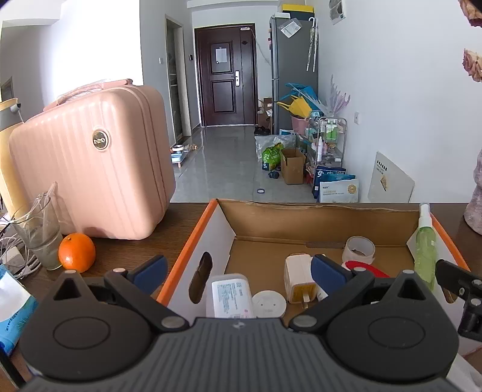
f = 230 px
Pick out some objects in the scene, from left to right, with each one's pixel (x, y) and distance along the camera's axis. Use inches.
orange fruit: [76, 251], 10.1 in
pink suitcase: [105, 147], 9.5 in
white plastic bottle: [229, 296], 7.0 in
cardboard box: [254, 240], 13.0 in
cardboard box: [264, 120], 149.8 in
cardboard box: [267, 102], 143.0 in
gray refrigerator: [289, 56], 88.5 in
cardboard box: [293, 160], 79.0 in
blue plastic package: [326, 177], 65.1 in
tape roll: [359, 248], 11.0 in
green bottle: [426, 258], 8.1 in

